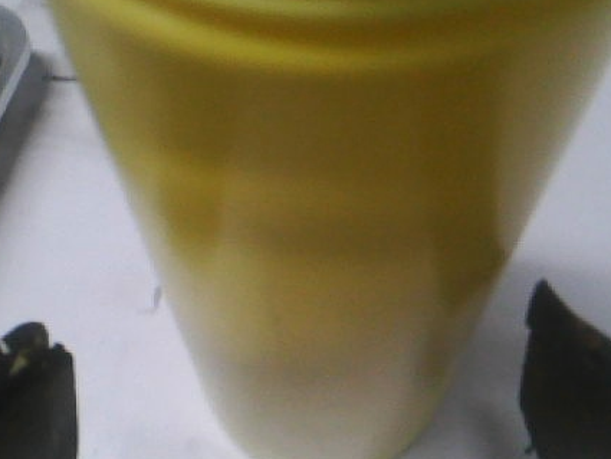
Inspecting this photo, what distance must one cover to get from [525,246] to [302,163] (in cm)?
15.1

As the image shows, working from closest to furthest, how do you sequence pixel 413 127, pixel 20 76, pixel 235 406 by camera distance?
pixel 413 127 → pixel 235 406 → pixel 20 76

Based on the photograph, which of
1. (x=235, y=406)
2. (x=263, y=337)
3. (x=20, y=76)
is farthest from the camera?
(x=20, y=76)

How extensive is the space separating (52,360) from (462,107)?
75mm

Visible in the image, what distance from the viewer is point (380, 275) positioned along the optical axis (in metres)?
0.09

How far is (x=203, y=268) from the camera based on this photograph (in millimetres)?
90

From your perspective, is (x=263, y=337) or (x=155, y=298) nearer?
(x=263, y=337)

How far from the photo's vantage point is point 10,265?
0.653ft

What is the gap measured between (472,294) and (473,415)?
79mm

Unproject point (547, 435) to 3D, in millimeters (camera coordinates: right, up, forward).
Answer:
(36, -31, 112)

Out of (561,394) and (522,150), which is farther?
(561,394)

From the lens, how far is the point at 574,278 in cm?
19.8

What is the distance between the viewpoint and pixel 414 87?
62mm

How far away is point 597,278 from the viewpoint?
0.650ft

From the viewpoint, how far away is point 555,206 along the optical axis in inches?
8.22

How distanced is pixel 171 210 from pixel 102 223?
13.2 centimetres

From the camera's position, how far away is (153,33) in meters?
0.06

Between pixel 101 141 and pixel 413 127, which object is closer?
pixel 413 127

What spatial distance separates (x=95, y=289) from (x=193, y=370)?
3.7 cm

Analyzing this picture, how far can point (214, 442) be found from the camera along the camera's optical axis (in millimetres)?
176

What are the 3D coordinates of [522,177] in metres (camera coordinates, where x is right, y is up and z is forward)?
(0.026, 0.006, 0.087)

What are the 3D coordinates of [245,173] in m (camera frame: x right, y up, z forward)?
(-0.006, 0.005, 0.069)
